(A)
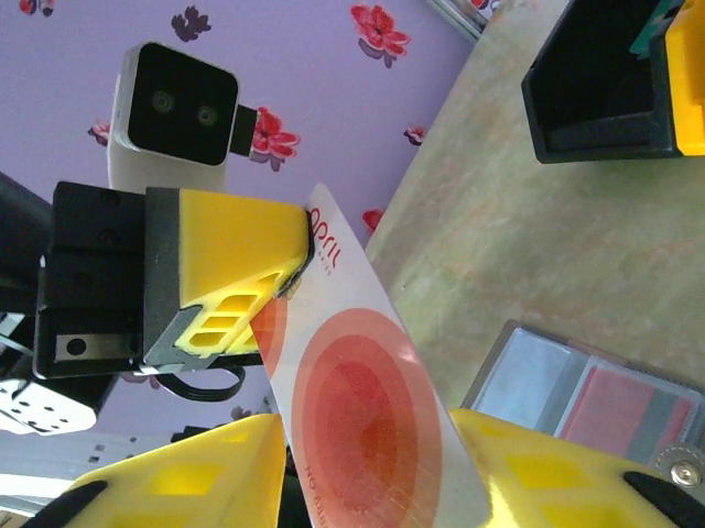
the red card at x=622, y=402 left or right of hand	right
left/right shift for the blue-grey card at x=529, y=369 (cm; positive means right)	+11.5
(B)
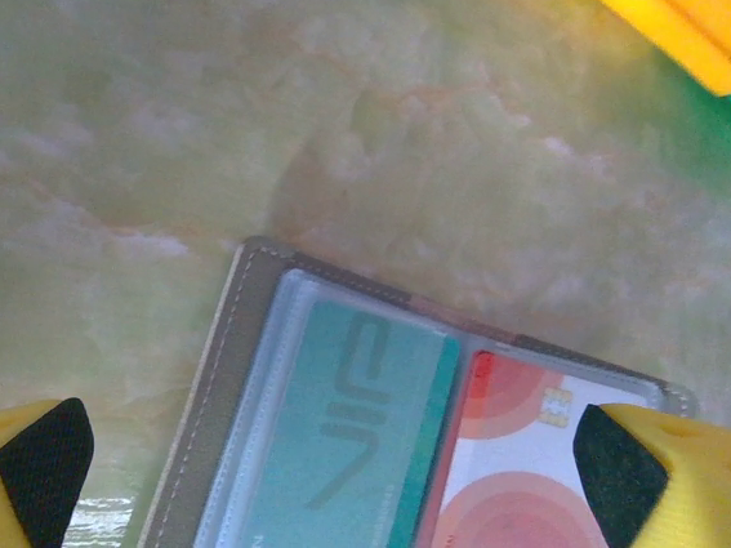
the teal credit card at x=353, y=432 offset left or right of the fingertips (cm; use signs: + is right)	+0.6
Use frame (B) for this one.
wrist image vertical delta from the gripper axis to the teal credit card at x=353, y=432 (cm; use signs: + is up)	-4.6
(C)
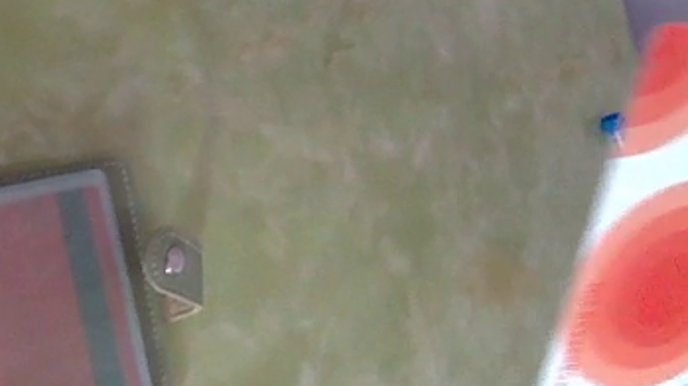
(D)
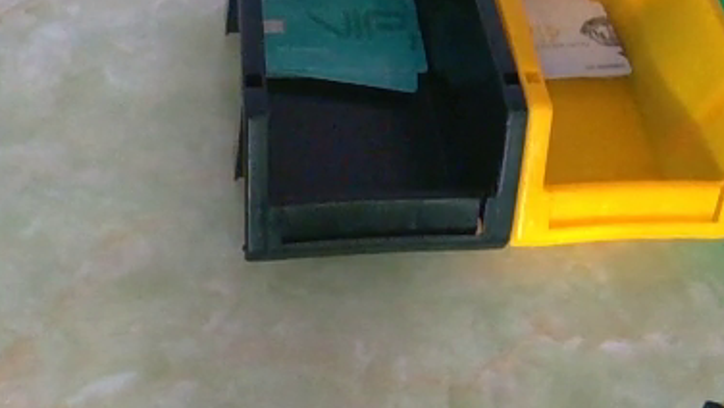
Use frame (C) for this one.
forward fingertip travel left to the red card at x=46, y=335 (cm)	10.7
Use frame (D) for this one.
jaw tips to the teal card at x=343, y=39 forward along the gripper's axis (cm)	31.9
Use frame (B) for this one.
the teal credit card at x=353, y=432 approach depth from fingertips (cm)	3.1
